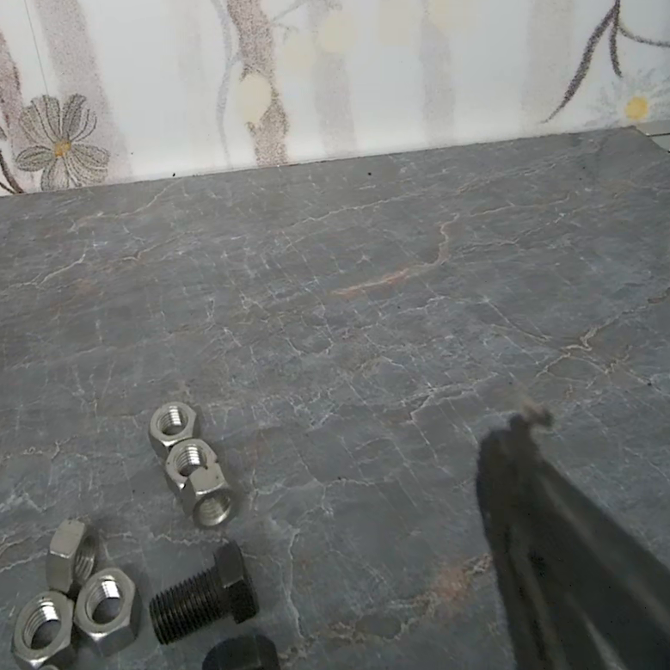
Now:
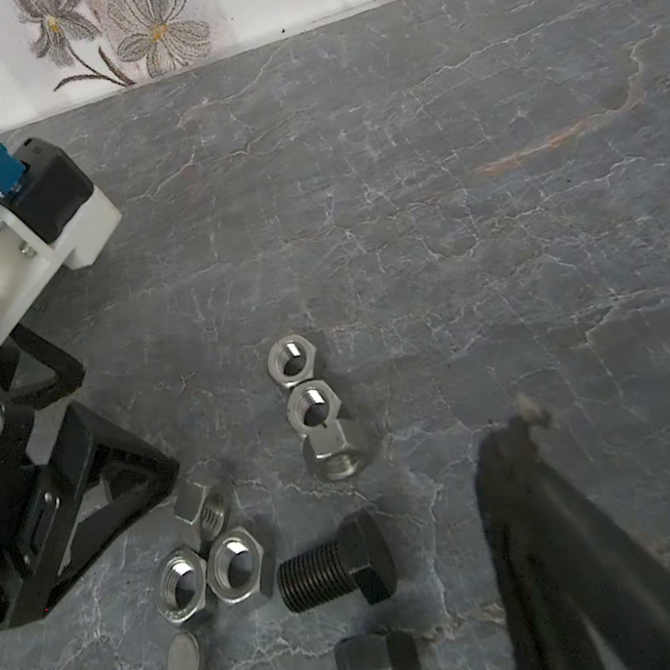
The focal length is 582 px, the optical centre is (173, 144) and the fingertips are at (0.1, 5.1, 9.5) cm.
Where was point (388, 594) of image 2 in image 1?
[254, 616]
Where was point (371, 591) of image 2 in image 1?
[241, 612]
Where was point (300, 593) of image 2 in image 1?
[173, 619]
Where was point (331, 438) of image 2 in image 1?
[211, 477]
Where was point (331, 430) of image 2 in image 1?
[211, 471]
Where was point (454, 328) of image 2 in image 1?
[312, 407]
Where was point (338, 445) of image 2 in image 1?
[217, 484]
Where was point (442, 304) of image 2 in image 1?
[303, 388]
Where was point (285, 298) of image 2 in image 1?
[166, 377]
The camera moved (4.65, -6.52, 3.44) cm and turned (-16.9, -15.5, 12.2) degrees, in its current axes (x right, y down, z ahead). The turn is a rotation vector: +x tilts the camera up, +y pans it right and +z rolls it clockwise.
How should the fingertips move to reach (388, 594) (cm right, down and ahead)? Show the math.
In image 1: (254, 616)
Lens distortion: small
Corrected for the turn = (254, 616) rotated by (16.9, 15.5, -12.2) degrees = (472, 369)
Parallax in y = 369 - 594 = -225 px
Pixels from centre = 369 - 144 = 225 px
Depth = (focal length · move down - pixels from centre · move ahead) / parallax = (582 · (-6.52) - 225 · 3.44) / (-225) = (-3794.64 - 774) / (-225) = -4568.64 / (-225) = 20.3 cm
Right of the camera ≈ 7.5 cm
Down from the camera ≈ 14.7 cm
From the fingertips = (right, down, depth) - fingertips = (7.5, 14.7, 20.3) - (0.1, 5.1, 9.5) = (7.4, 9.6, 10.8) cm
Is that point where the fingertips would close? no
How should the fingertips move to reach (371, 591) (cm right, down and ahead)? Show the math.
In image 1: (241, 612)
Lens distortion: small
Corrected for the turn = (241, 612) rotated by (16.9, 15.5, -12.2) degrees = (459, 367)
Parallax in y = 367 - 591 = -224 px
Pixels from centre = 367 - 144 = 223 px
Depth = (focal length · move down - pixels from centre · move ahead) / parallax = (582 · (-6.52) - 223 · 3.44) / (-224) = (-3794.64 - 767.12) / (-224) = -4561.76 / (-224) = 20.4 cm
Right of the camera ≈ 6.9 cm
Down from the camera ≈ 14.7 cm
From the fingertips = (right, down, depth) - fingertips = (6.9, 14.7, 20.4) - (0.1, 5.1, 9.5) = (6.8, 9.6, 10.9) cm
Is that point where the fingertips would close? no
